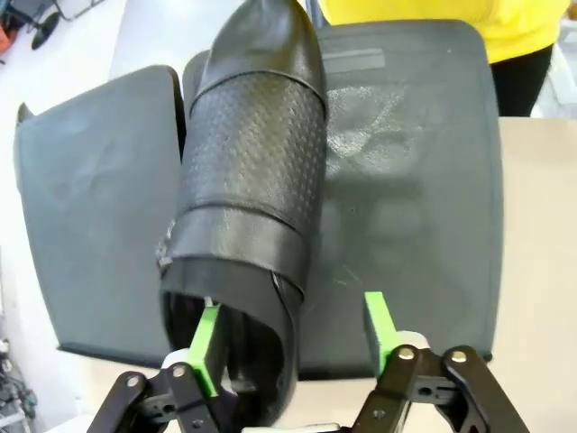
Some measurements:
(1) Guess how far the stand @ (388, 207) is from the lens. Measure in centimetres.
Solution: 20.4
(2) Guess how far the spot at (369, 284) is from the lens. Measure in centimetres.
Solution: 21.7
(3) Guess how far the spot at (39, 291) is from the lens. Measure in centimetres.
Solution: 153.0
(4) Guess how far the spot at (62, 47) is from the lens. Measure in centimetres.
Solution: 171.5
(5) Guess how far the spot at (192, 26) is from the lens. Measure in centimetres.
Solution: 139.7
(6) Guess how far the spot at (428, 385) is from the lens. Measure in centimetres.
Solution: 8.8
